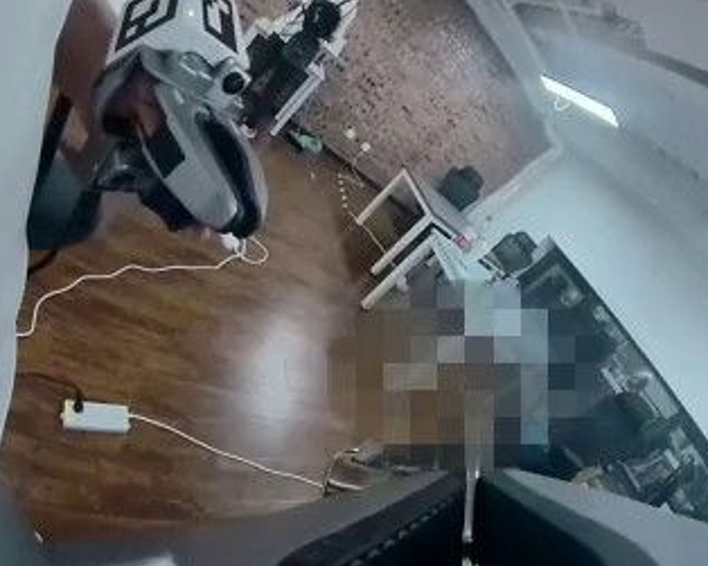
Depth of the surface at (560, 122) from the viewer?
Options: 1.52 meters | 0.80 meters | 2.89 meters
2.89 meters
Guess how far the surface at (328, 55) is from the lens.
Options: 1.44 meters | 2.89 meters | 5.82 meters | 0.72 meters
2.89 meters
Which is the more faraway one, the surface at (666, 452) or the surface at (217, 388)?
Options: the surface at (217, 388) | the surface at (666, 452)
the surface at (666, 452)
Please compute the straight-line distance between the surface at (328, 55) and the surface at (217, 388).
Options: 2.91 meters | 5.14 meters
2.91 meters
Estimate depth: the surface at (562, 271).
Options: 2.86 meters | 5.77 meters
2.86 meters
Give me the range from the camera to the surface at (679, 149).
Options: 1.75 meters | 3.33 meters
1.75 meters
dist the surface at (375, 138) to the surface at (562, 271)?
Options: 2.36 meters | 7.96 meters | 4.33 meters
2.36 meters
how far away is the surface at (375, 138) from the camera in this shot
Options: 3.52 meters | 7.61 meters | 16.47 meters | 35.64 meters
3.52 meters
